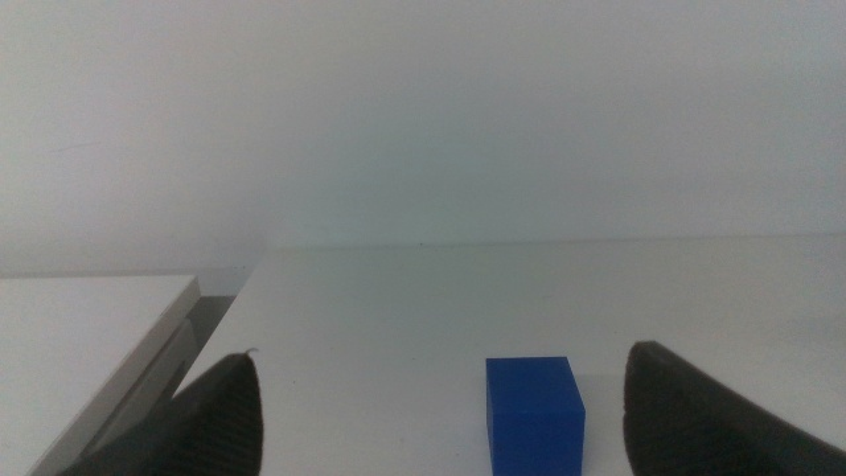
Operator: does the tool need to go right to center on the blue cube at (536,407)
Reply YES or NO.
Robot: YES
